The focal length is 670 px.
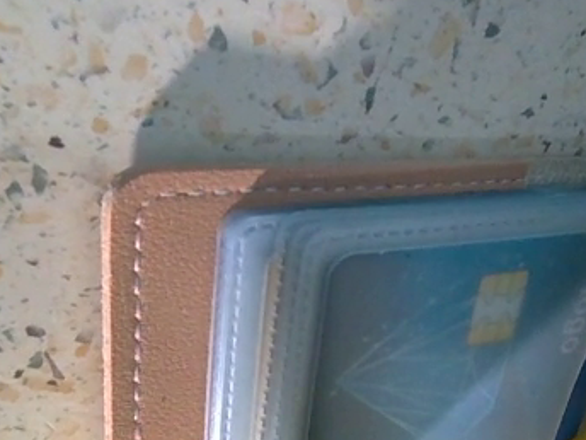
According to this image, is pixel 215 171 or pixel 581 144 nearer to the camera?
pixel 215 171

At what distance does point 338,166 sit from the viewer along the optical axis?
86 mm

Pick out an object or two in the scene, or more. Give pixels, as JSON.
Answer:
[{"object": "clear sleeves", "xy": [249, 364]}]

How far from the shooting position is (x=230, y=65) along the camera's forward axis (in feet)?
0.246

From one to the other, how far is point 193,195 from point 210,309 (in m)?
0.015

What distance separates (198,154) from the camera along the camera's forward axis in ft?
0.254

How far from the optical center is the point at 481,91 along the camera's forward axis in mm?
90

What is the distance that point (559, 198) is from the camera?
94 millimetres

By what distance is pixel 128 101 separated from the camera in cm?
7.2

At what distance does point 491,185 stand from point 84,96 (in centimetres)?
5.6

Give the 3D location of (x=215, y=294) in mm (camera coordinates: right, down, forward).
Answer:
(-9, 9, 81)

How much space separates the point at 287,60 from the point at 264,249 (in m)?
0.022

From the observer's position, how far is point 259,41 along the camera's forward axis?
7.5cm

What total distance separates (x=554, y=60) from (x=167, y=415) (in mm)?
72

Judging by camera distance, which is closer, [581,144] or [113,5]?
[113,5]

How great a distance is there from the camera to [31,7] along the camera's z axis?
6.5 cm

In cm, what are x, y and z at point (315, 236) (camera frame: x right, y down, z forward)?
(0.3, 0.2, 7.7)
